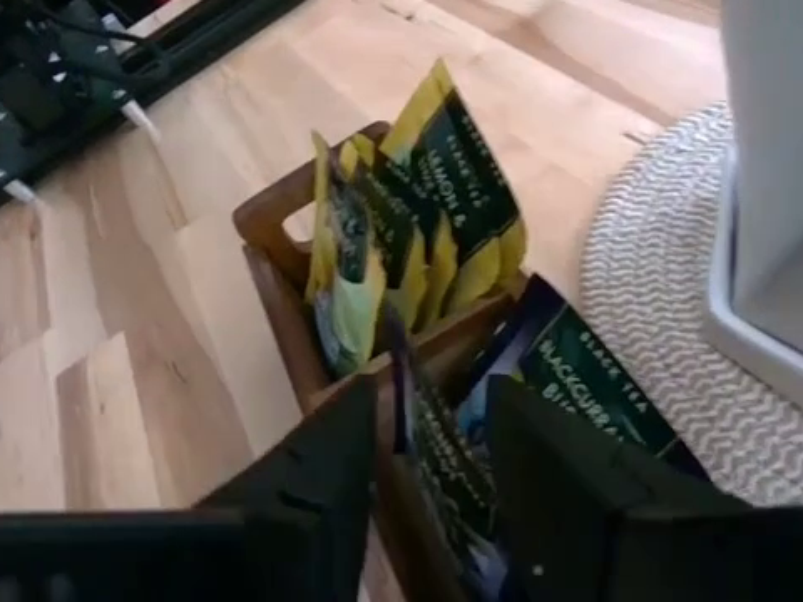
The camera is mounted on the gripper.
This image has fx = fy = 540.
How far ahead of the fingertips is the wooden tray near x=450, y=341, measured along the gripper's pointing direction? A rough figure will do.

5 cm

